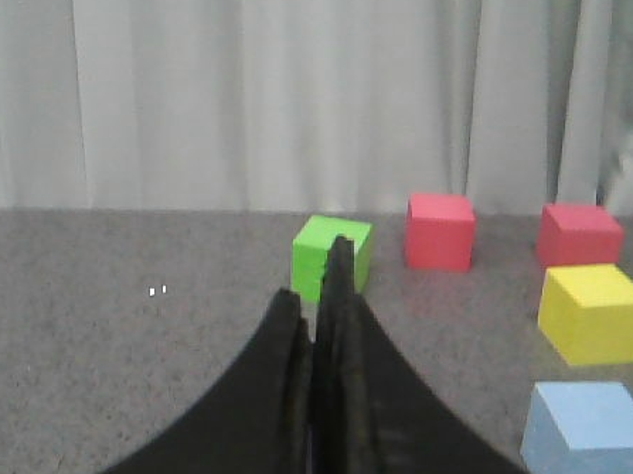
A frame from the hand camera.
Query: Along the viewing direction, how far away is the point at (351, 176)? Give it in inches. Roughly is fine.
Result: The depth is 32 inches.
Query: How far is the point at (361, 4) from where the picture was taken? Give it in inches. Roughly is fine.
Result: 28 inches, roughly.
Query: For the point at (44, 467) and the point at (492, 212), which is farther from the camera?
Result: I think the point at (492, 212).
Query: camera to the point at (82, 416) distance pls
Give it in inches. Roughly is fine.
Result: Roughly 20 inches.
Query: The point at (446, 418) and the point at (162, 334): which is further from the camera?
Result: I think the point at (162, 334).
Query: How far do you reckon the point at (351, 176) is from the point at (446, 418)? Give it in inches. Roughly is fine.
Result: Approximately 29 inches.
Query: Could you work out the distance between the point at (361, 4) and the point at (492, 212)? Give it in inches. Roughly is fine.
Result: Just about 12 inches.
Query: What's the spatial distance between the point at (44, 467) and the point at (82, 416)? Give it in inches. Roughly is fine.
Result: Straight line: 2 inches.
